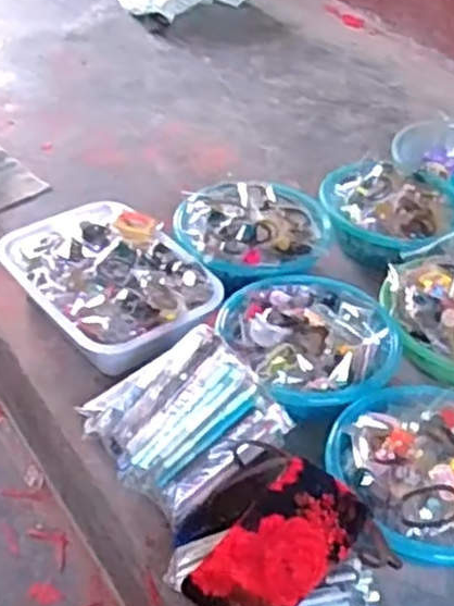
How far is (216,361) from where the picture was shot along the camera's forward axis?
2.725 feet

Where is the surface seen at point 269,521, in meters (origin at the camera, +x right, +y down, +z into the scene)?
(0.041, 0.208, 0.740)

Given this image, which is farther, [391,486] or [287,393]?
[287,393]

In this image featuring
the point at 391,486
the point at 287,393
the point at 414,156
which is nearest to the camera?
the point at 391,486

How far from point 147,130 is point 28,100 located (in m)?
0.257

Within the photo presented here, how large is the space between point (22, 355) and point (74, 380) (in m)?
0.080

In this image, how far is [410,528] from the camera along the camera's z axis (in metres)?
0.768

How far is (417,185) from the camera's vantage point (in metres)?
1.231

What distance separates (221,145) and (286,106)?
217mm

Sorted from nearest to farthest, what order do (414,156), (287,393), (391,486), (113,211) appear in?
(391,486), (287,393), (113,211), (414,156)

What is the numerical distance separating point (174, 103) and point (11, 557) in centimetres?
95.5

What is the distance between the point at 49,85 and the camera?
5.414 feet

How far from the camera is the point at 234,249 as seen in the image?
1085 millimetres

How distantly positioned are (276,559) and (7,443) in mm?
571

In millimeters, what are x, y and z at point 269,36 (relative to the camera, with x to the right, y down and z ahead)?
(104, -636, 1971)

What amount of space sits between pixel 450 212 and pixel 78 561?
2.429ft

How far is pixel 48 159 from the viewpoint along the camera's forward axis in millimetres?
1444

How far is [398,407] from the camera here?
0.887 m

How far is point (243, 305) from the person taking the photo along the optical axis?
1006mm

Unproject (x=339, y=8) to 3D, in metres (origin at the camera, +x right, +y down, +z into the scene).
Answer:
(0.289, -0.751, 2.109)

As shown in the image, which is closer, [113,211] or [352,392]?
[352,392]

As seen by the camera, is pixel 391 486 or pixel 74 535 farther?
pixel 74 535

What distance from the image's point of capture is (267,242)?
1091 millimetres
